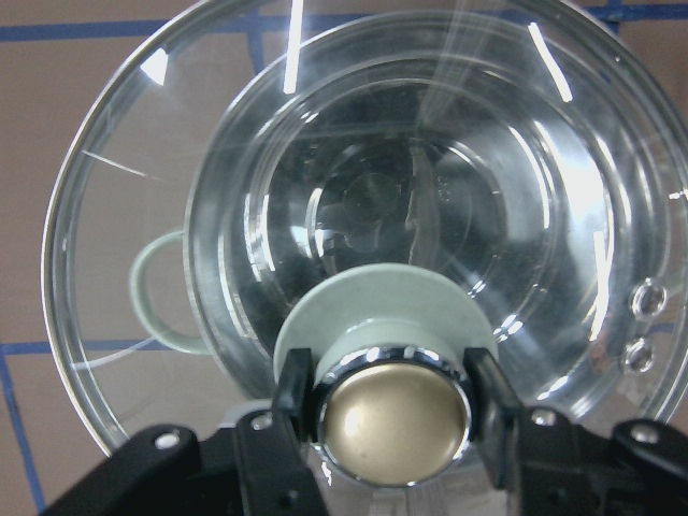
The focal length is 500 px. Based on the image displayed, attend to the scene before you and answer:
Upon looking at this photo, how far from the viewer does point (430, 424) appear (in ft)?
0.436

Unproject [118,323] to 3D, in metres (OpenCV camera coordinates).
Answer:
(-0.188, 0.053, 0.403)

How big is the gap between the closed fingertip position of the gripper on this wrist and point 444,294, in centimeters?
3.3

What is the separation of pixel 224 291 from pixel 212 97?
163mm

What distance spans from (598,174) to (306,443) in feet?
0.647

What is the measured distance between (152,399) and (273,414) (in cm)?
35.7

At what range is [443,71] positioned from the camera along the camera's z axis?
10.08 inches

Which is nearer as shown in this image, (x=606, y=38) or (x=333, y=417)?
(x=333, y=417)

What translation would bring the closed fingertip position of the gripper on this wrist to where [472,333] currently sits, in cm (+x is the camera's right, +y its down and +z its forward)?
(2.7, -1.3, 0.4)

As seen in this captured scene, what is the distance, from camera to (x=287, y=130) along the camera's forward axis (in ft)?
0.877

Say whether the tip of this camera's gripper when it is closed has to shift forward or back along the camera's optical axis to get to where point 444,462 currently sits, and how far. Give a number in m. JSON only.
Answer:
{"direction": "back", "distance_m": 0.023}

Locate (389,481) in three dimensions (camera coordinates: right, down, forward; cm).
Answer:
(1.0, 6.1, 13.6)

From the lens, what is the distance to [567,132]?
25.1 cm

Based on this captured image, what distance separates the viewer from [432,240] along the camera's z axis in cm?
31.7

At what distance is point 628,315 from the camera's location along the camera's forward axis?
0.787ft

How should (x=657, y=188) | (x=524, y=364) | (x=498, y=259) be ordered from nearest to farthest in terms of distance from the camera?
(x=657, y=188)
(x=524, y=364)
(x=498, y=259)

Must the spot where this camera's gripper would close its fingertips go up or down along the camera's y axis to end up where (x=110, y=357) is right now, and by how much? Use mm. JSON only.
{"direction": "down", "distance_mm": 44}

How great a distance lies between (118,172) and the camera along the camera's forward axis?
36.9 centimetres

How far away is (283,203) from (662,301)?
7.80 inches

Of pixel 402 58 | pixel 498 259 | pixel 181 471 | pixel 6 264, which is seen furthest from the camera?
pixel 6 264

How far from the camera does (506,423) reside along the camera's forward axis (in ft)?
0.374

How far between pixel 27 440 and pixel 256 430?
43.9 cm

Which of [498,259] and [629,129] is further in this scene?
[498,259]

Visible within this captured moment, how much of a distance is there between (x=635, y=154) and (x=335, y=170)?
0.155 m

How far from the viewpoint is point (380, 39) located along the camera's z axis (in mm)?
241

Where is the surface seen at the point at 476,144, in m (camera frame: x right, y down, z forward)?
(0.070, -0.064, 0.286)

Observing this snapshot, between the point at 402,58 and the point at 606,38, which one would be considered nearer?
the point at 606,38
